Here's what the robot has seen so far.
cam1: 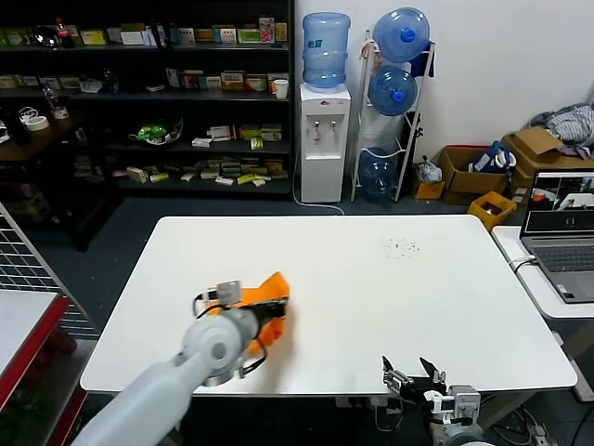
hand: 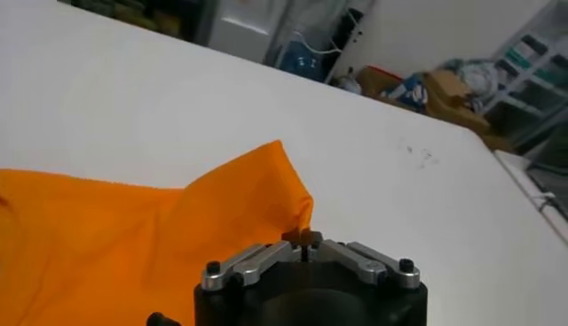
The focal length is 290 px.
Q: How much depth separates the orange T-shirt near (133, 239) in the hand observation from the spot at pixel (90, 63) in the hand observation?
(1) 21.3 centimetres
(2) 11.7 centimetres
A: (2) 11.7 centimetres
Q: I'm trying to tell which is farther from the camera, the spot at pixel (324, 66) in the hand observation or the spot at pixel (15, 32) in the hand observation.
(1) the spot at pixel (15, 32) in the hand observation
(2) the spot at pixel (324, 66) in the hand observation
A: (2) the spot at pixel (324, 66) in the hand observation
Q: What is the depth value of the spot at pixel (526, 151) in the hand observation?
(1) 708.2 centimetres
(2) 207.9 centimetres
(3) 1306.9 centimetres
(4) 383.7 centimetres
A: (2) 207.9 centimetres
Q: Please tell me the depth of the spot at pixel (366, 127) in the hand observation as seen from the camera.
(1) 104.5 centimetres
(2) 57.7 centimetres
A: (2) 57.7 centimetres
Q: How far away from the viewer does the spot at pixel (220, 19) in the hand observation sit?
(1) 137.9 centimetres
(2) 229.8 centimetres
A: (1) 137.9 centimetres
